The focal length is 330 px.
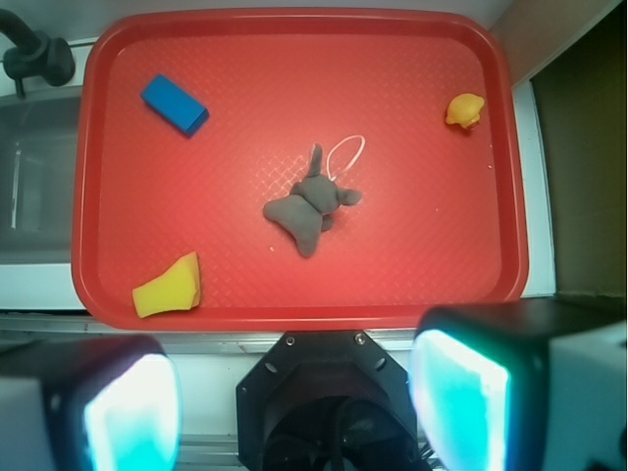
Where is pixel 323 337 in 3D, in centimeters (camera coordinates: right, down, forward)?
(2.1, 8.2, 27.3)

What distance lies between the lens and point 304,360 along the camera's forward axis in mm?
265

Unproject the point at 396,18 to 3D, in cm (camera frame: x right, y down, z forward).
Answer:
(9.5, -21.4, 29.8)

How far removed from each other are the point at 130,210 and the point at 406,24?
1.040 ft

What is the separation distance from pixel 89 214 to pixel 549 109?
0.448 metres

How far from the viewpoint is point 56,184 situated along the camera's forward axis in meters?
0.303

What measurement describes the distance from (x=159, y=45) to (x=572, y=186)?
0.415 m

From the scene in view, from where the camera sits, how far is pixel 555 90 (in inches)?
11.26

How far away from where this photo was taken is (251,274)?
288 mm

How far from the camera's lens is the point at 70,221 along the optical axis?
29.8 centimetres

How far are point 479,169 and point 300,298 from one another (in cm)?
20.7

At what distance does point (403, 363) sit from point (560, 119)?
0.272 metres

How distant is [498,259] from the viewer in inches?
11.54

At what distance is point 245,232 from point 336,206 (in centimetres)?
8.7

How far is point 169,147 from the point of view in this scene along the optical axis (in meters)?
0.297

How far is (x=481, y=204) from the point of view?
297mm

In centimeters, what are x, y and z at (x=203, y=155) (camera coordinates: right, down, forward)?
(-8.7, -7.8, 29.6)

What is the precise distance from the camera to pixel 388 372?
26.0 centimetres
